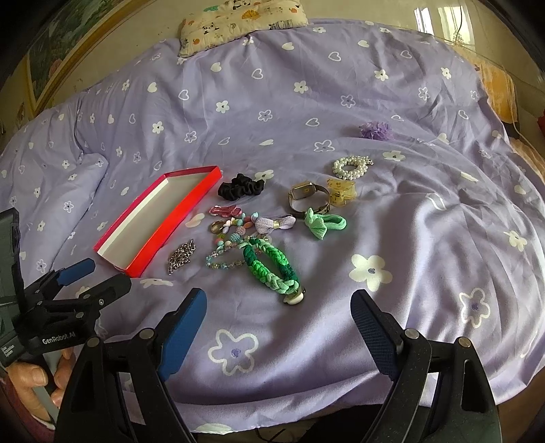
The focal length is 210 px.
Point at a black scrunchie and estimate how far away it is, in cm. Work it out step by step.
Position in the image: (240, 188)
Edges: (217, 192), (264, 180)
Span in the image = √((264 − 217)² + (192 − 180)²) = 49 px
Real span ≈ 8.4 cm
Distance = focal length × real span / span in the image = 210 × 8.4 / 49 = 36.0 cm
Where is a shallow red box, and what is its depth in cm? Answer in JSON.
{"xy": [169, 228], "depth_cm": 32.2}
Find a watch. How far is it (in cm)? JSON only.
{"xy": [307, 192], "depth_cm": 30.1}
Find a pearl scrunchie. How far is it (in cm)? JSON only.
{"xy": [351, 167], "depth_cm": 32.8}
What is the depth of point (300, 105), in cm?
52.0
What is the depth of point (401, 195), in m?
0.256
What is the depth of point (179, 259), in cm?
27.0
